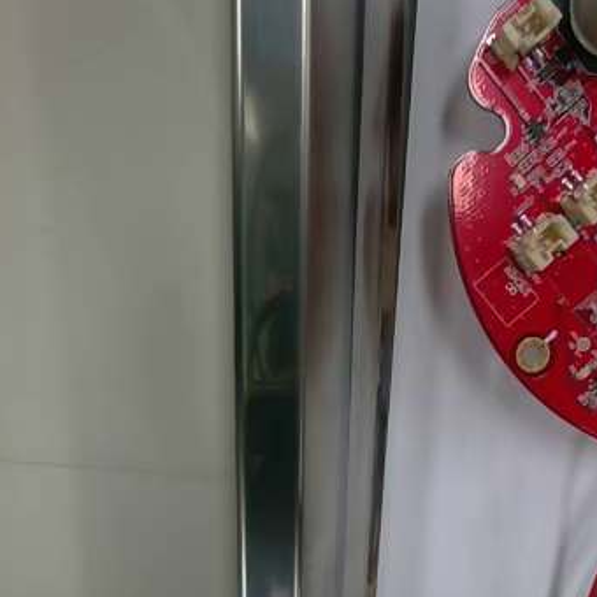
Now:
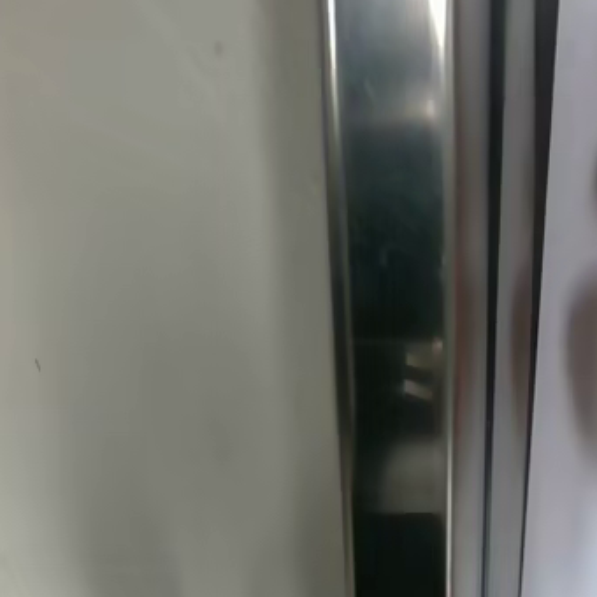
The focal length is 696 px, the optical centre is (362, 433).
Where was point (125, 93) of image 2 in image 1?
[123, 35]
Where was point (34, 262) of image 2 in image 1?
[48, 152]
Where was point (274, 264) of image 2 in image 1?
[219, 166]
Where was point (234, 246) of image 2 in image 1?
[192, 151]
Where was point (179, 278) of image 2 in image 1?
[151, 171]
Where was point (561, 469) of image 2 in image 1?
[417, 335]
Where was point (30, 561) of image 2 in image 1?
[23, 386]
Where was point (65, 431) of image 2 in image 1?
[59, 282]
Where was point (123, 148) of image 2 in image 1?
[119, 73]
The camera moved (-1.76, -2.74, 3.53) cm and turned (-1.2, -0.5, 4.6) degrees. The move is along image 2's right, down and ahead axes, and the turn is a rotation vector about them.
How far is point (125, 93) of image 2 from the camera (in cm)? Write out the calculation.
Same point in image 1: (123, 35)
Lens distortion: small
With the camera's turn undone = (123, 35) rotated by (1.2, 0.5, -4.6) degrees = (95, 37)
Disparity in y = 37 - 93 = -56 px
Pixels from centre = 37 - 433 = -396 px
Depth = (focal length * move down - pixels from centre * move ahead) / disparity = (696 * (-2.74) - (-396) * 3.53) / (-56) = (-1907.04 - (-1397.88)) / (-56) = -509.16 / (-56) = 9.1 cm
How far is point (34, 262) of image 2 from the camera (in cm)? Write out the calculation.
Same point in image 1: (48, 152)
Lens distortion: small
With the camera's turn undone = (48, 152) rotated by (1.2, 0.5, -4.6) degrees = (31, 162)
Disparity in y = 162 - 262 = -100 px
Pixels from centre = 162 - 433 = -271 px
Depth = (focal length * move down - pixels from centre * move ahead) / disparity = (696 * (-2.74) - (-271) * 3.53) / (-100) = (-1907.04 - (-956.63)) / (-100) = -950.41 / (-100) = 9.5 cm
